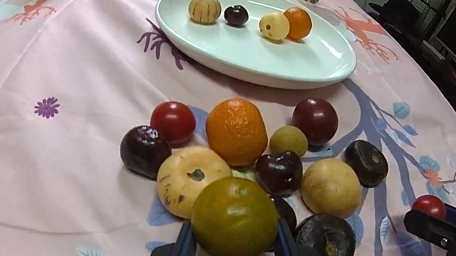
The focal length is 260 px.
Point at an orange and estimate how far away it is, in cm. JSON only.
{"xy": [234, 124], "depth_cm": 16.4}
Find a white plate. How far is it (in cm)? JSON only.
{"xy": [318, 60], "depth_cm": 30.5}
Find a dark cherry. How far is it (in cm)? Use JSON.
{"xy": [144, 149], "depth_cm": 15.3}
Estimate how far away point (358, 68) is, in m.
0.334
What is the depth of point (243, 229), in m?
0.098
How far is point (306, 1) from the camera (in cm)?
46.2
